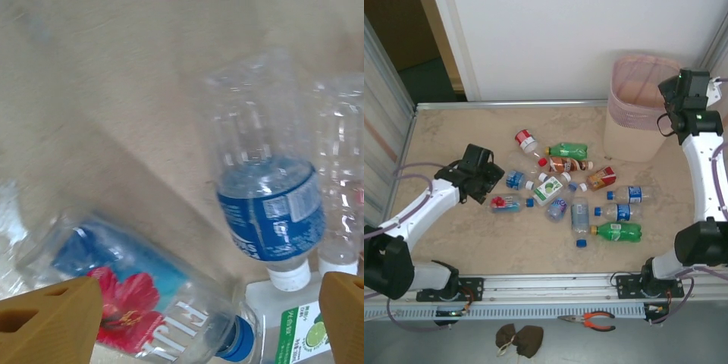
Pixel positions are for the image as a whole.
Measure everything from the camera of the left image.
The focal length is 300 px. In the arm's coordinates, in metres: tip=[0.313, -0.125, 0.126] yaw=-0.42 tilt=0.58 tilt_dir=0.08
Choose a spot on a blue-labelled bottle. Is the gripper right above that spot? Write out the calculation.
Blue-labelled bottle: at (269, 205)
Where the gripper would land: (122, 206)
Gap right in the picture ≈ 0.067 m
Gap up in the picture ≈ 0.007 m
Picture right, in the arm's axes = (cos(yaw), sin(yaw)) = (cos(-0.42), sin(-0.42)) = (0.913, -0.408)
Picture up, in the arm's axes = (-sin(yaw), cos(yaw)) = (0.408, 0.913)
Move = gap right · picture right + gap up · picture up = 0.067 · (0.913, -0.408) + 0.007 · (0.408, 0.913) = (0.064, -0.021) m
New position = tip + move = (0.313, -0.125) + (0.064, -0.021) = (0.377, -0.146) m
Distance to move = √(0.064² + (-0.021)²) = 0.067 m
Lined up (within 0.02 m)? 0.067 ≥ 0.02, so no
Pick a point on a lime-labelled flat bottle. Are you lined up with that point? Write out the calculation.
Lime-labelled flat bottle: at (299, 326)
Where the gripper would land: (122, 206)
Gap right in the picture ≈ 0.122 m
Gap up in the picture ≈ -0.103 m
Picture right, in the arm's axes = (cos(yaw), sin(yaw)) = (cos(-0.42), sin(-0.42)) = (0.913, -0.408)
Picture up, in the arm's axes = (-sin(yaw), cos(yaw)) = (0.408, 0.913)
Move = gap right · picture right + gap up · picture up = 0.122 · (0.913, -0.408) + (-0.103) · (0.408, 0.913) = (0.069, -0.144) m
New position = tip + move = (0.313, -0.125) + (0.069, -0.144) = (0.382, -0.269) m
Distance to move = √(0.069² + (-0.144)²) = 0.160 m
Lined up (within 0.02 m)? 0.160 ≥ 0.02, so no
